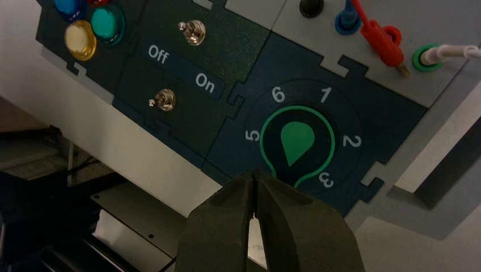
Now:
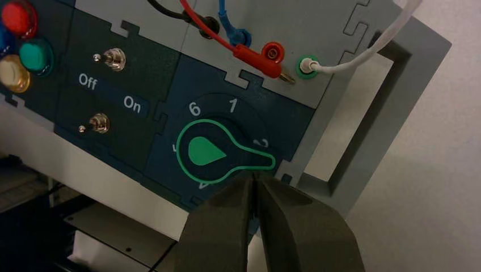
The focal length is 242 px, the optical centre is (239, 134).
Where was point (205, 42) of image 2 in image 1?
[303, 21]
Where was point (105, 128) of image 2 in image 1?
[171, 106]
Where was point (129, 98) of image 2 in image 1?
[202, 76]
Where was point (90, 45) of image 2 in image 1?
[167, 15]
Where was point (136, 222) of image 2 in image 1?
[159, 209]
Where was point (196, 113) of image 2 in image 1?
[279, 99]
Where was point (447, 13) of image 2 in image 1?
out of view
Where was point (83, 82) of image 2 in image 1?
[152, 54]
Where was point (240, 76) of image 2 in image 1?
[339, 62]
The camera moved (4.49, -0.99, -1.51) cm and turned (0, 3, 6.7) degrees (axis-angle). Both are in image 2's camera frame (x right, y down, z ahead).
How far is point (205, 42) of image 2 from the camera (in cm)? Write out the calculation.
In image 1: (303, 21)
Lens distortion: small
Without the rotation = (303, 21) rotated by (0, -3, -6.7) degrees = (276, 16)
Disparity in x = 276 − 205 = 71 px
Pixels from centre = 276 − 239 = 37 px
Depth = (focal length × move right − pixels from centre × move ahead) / disparity = (242 × 4.49 − 37 × (-1.51)) / 71 = (1086.58 − (-55.87)) / 71 = 1142.45 / 71 = 16.1 cm
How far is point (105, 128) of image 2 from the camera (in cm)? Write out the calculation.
In image 1: (171, 106)
Lens distortion: small
Without the rotation = (171, 106) rotated by (0, -3, -6.7) degrees = (154, 115)
Disparity in x = 154 − 105 = 49 px
Pixels from centre = 154 − 239 = -85 px
Depth = (focal length × move right − pixels from centre × move ahead) / disparity = (242 × 4.49 − (-85) × (-1.51)) / 49 = (1086.58 − 128.35) / 49 = 958.23 / 49 = 19.6 cm
